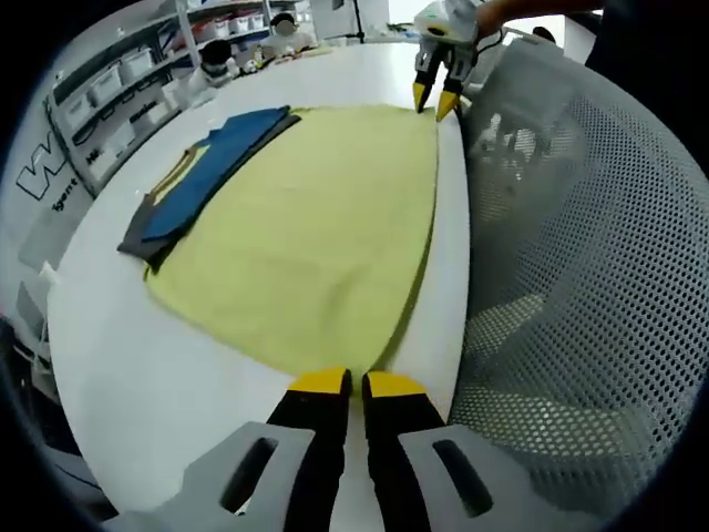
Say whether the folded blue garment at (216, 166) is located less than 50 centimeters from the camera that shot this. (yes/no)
Yes

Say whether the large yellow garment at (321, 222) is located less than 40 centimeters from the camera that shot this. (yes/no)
Yes

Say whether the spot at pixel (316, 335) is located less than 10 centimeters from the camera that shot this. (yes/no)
No

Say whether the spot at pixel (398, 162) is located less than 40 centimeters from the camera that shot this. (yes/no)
Yes

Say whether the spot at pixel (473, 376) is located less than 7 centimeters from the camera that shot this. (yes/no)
No

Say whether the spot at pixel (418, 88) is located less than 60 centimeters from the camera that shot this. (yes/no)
Yes

